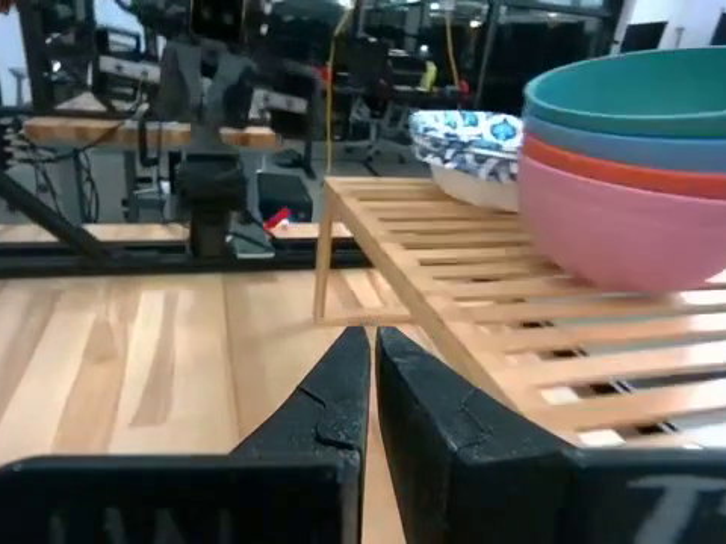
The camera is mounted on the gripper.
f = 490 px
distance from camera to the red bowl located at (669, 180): 25 centimetres
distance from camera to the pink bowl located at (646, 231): 27 centimetres
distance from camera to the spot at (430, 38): 460 centimetres
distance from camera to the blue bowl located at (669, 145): 24 centimetres
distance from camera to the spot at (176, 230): 77 centimetres
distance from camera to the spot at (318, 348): 52 centimetres
